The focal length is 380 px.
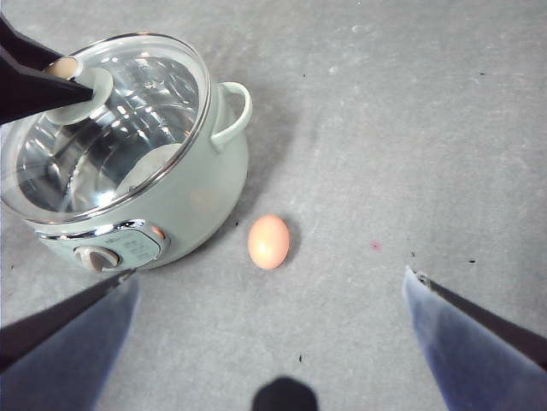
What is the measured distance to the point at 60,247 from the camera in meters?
0.359

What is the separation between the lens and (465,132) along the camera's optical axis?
1.417 ft

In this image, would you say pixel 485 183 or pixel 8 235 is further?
pixel 8 235

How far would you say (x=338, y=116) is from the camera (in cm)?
48.7

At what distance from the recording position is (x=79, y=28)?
73.5 cm

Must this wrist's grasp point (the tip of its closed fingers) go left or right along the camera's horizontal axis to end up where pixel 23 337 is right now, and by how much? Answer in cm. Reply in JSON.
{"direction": "left", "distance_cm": 5.4}

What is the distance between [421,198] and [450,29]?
0.850 ft

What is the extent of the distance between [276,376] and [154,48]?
35.7 cm

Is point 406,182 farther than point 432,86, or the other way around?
point 432,86

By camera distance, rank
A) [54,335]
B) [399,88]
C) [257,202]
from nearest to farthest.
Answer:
[54,335]
[257,202]
[399,88]

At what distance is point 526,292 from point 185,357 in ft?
1.062

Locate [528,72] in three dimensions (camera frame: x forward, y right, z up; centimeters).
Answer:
(45.0, 29.0, 15.4)

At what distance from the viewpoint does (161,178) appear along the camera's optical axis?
332 millimetres

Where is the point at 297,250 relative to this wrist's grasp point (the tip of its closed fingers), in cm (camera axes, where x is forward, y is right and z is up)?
(27.9, 1.9, -2.3)

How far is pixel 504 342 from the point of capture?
87mm

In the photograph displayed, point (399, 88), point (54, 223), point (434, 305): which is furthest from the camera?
point (399, 88)

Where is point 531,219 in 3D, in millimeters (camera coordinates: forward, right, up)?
(369, 239, -14)

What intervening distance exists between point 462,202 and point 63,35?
75.8 centimetres

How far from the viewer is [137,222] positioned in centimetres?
34.3

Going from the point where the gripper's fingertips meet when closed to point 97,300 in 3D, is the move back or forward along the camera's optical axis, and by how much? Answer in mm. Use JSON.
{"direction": "back", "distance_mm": 34}

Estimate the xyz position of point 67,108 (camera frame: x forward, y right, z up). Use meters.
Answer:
(0.344, -0.189, 0.085)

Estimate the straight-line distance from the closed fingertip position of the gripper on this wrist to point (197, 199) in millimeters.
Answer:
254

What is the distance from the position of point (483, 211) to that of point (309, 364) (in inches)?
8.89

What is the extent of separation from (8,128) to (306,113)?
1.114 ft

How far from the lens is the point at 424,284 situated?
119 millimetres

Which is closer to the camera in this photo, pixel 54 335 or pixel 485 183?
pixel 54 335

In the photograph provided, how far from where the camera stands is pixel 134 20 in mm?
703
